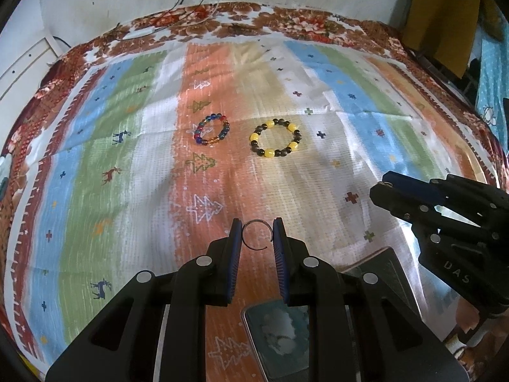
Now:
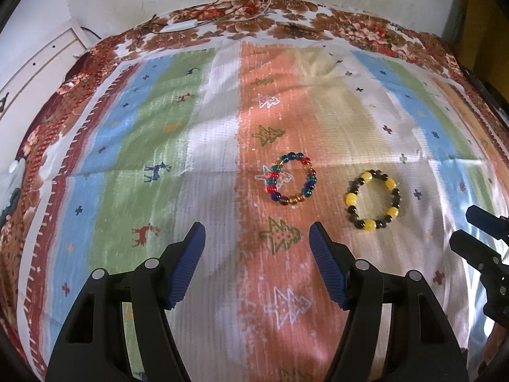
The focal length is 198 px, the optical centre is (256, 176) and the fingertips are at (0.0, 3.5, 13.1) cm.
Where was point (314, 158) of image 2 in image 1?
[230, 116]
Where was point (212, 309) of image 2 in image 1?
[151, 213]
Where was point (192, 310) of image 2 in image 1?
[138, 216]
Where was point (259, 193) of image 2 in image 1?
[188, 140]
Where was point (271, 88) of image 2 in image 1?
[205, 75]
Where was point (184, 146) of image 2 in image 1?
[140, 118]
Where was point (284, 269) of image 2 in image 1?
[201, 183]
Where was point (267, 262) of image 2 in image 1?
[190, 178]
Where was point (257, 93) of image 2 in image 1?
[194, 80]
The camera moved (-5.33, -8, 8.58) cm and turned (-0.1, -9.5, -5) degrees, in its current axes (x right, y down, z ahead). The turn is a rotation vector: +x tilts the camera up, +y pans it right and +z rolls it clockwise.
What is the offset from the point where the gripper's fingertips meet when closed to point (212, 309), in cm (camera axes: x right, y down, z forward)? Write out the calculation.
Same point in image 1: (151, 213)
Lens distortion: too large to triangulate
Depth by eye ≈ 14.0 cm
Right of the camera ≈ -3.9 cm
Down from the camera ≈ 11.5 cm
From the fingertips = (right, down, depth) - fingertips = (-3.9, 11.5, 14.0) - (0.0, 3.5, 13.1) = (-3.9, 8.0, 0.9) cm
Between the fingers? no
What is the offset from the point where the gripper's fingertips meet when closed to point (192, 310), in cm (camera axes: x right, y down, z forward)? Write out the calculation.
Same point in image 1: (138, 216)
Lens distortion: too large to triangulate
Depth by eye ≈ 13.8 cm
Right of the camera ≈ -5.7 cm
Down from the camera ≈ 11.8 cm
From the fingertips = (right, down, depth) - fingertips = (-5.7, 11.8, 13.8) - (0.0, 3.5, 13.1) = (-5.7, 8.3, 0.7) cm
Between the fingers? no
